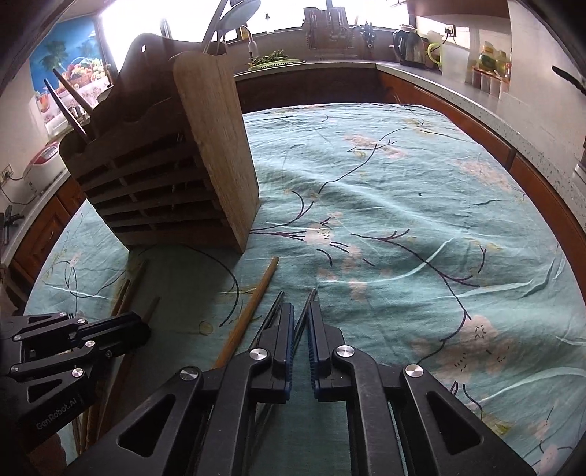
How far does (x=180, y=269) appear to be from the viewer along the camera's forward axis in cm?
14.8

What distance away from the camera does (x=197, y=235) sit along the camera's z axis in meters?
0.142

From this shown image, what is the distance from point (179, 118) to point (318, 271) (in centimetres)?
11.1

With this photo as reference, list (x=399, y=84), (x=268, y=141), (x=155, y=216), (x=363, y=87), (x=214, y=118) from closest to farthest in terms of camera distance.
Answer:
(x=214, y=118), (x=155, y=216), (x=268, y=141), (x=399, y=84), (x=363, y=87)

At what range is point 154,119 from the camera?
77 mm

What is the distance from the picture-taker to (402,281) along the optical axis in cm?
11.9

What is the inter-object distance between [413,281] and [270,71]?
3.442 ft

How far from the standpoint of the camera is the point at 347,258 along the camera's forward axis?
5.30 inches

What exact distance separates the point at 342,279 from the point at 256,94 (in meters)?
1.048

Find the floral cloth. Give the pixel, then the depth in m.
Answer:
(421, 220), 0.144 m

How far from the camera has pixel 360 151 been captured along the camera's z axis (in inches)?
8.49

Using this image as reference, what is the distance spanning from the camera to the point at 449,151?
20.8cm

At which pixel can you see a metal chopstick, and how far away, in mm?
[310, 298], 121 mm

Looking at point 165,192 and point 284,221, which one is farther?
point 284,221

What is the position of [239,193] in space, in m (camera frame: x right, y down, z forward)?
(-0.038, -0.037, 0.142)

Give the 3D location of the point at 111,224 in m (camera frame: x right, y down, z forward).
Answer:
(-0.159, -0.022, 0.144)

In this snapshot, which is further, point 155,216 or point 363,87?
point 363,87

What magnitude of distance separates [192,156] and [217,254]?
0.076 m

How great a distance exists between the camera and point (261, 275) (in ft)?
0.446
